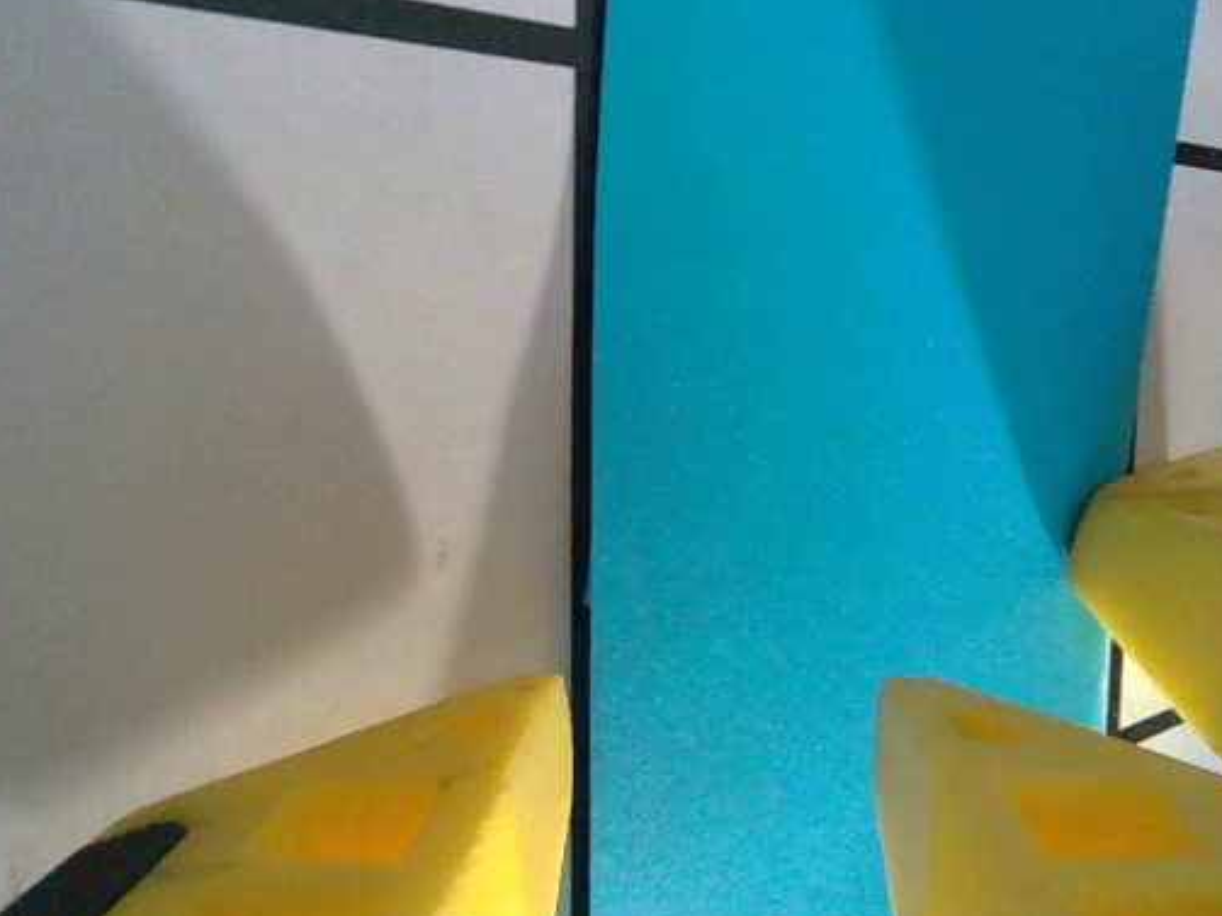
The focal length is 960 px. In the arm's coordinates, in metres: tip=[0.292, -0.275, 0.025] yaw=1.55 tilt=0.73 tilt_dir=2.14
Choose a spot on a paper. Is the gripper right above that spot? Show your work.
Paper: at (856, 270)
Where the gripper would land: (632, 671)
Gap right in the image ~ 0.032 m
Gap up in the image ~ 0.045 m
Image right, in the arm's axes = (cos(yaw), sin(yaw)) = (cos(1.55), sin(1.55)) = (0.021, 1.000)
Image up, in the arm's axes = (-sin(yaw), cos(yaw)) = (-1.000, 0.021)
Move = gap right * image right + gap up * image up = 0.032 * (0.021, 1.000) + 0.045 * (-1.000, 0.021) = (-0.044, 0.033) m
Goal = tip + move = (0.292, -0.275) + (-0.044, 0.033) = (0.248, -0.242) m
Length of the move = sqrt((-0.044)**2 + 0.033**2) = 0.055 m
Lined up (within 0.02 m)? 0.055 >= 0.02, so no
